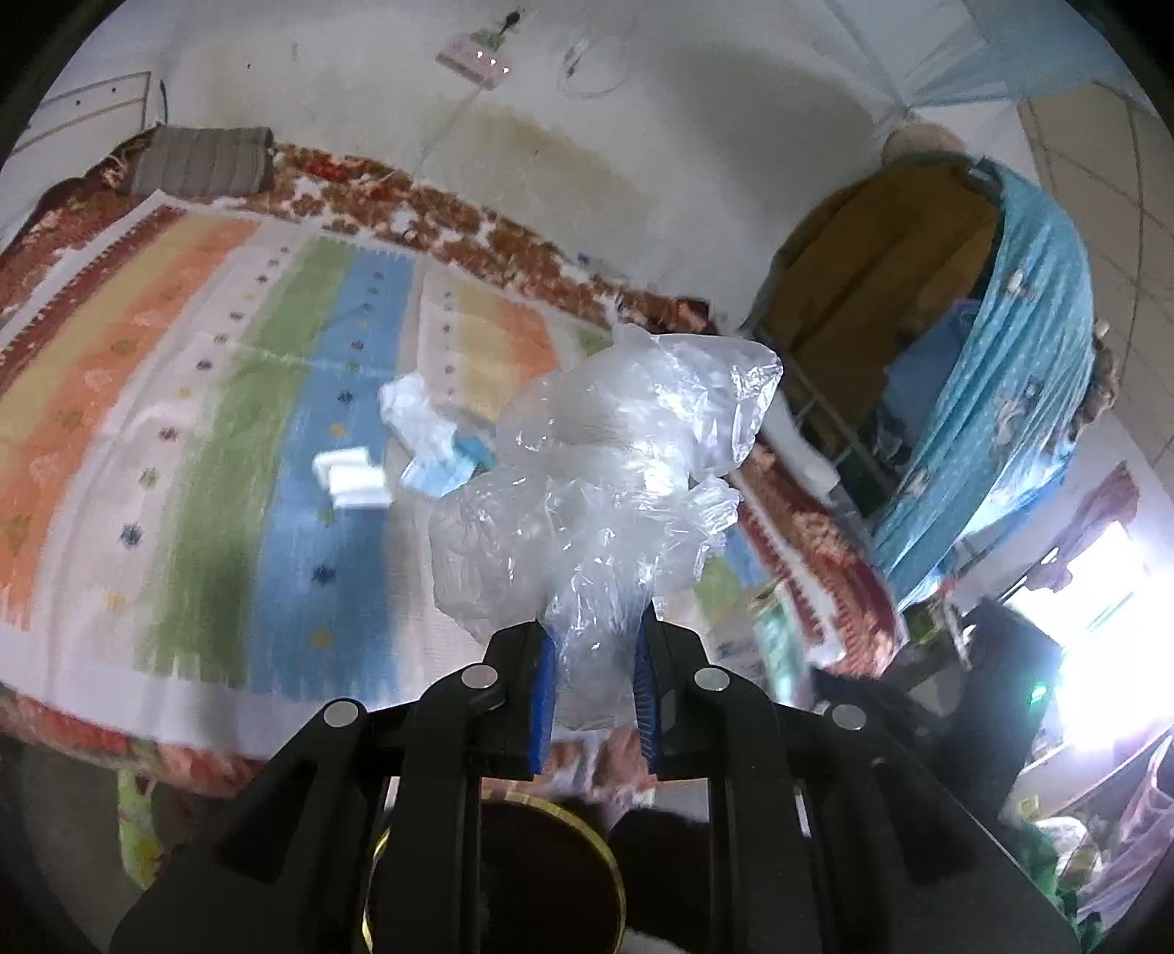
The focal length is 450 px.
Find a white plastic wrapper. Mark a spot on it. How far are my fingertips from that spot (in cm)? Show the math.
Where the fingertips would meet: at (593, 602), depth ≈ 13.1 cm
White plastic wrapper: at (605, 508), depth ≈ 11.4 cm
Forward = object depth − fingertip depth = 11.4 − 13.1 = -1.7 cm
Right of the fingertips ≈ 0.3 cm
Down from the fingertips ≈ -2.9 cm
Straight-line distance = √(forward² + right² + down²) = √((-1.7)² + 0.3² + (-2.9)²) = 3.4 cm
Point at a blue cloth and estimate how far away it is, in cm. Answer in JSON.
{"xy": [939, 494], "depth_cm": 86.1}
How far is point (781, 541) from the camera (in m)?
0.830
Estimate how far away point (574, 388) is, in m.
0.130
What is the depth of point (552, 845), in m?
0.350
